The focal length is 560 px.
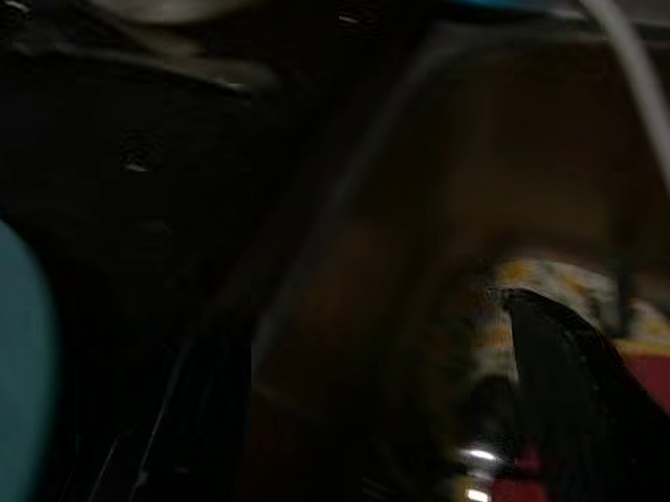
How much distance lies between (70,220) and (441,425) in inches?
10.32

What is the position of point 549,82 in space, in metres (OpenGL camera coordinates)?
(0.126, 0.099, -0.321)

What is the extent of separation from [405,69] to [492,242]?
0.543 ft

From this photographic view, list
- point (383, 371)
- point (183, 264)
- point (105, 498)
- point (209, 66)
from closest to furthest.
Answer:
point (105, 498) < point (183, 264) < point (209, 66) < point (383, 371)

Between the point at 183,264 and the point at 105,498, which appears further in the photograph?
the point at 183,264

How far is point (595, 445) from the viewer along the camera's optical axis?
0.07m

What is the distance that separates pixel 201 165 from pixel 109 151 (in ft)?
0.14

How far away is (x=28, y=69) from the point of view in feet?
0.94

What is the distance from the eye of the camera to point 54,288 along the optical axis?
18.7 centimetres

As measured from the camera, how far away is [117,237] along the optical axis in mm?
203

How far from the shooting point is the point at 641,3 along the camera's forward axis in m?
0.30

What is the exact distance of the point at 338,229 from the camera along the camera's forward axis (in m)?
0.26

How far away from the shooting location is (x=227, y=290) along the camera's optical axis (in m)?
0.19

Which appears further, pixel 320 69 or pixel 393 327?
pixel 393 327

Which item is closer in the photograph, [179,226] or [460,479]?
[179,226]

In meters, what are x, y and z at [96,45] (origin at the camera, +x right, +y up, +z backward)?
(-0.123, 0.106, -0.281)

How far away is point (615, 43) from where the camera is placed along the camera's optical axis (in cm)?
29.0

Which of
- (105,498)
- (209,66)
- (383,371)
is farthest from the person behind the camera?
(383,371)

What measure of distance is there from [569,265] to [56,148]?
32.7 centimetres

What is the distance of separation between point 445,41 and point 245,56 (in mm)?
117

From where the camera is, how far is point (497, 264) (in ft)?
1.35

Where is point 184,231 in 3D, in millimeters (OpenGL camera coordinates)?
(-55, 8, -204)

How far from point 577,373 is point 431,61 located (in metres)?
0.26
